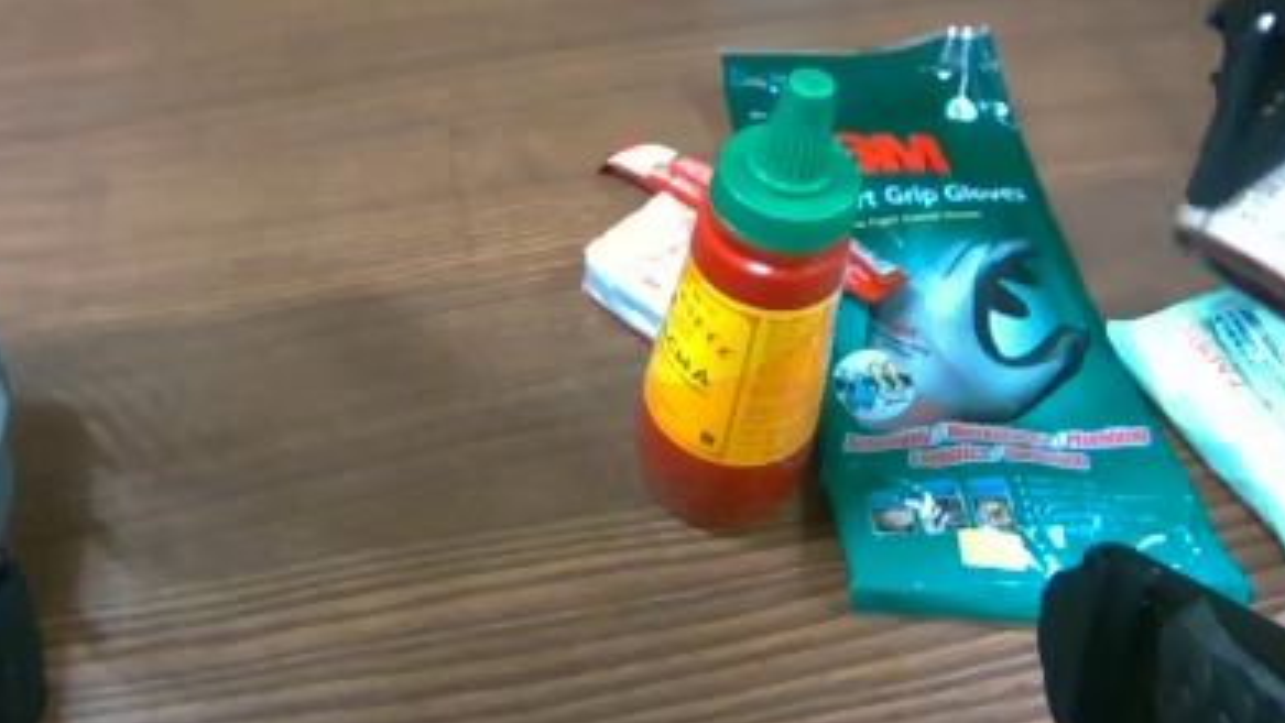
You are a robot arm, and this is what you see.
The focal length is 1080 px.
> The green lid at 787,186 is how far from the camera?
Approximately 28.7 centimetres
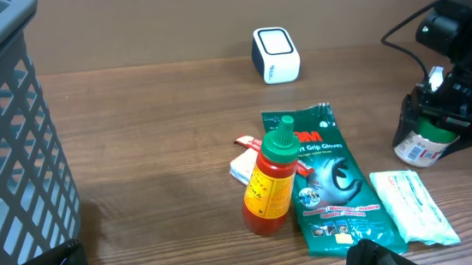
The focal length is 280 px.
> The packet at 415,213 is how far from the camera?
Approximately 37.7 centimetres
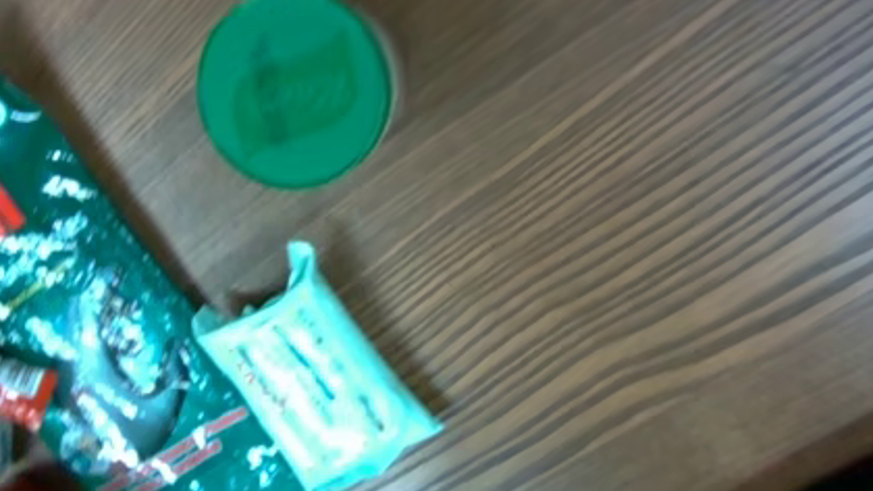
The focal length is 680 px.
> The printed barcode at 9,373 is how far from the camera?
Approximately 35.7 centimetres
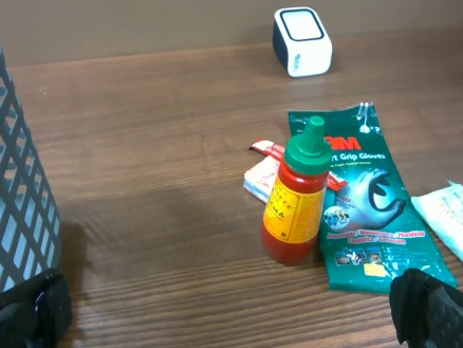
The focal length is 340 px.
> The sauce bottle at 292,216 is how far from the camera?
Approximately 32.6 centimetres
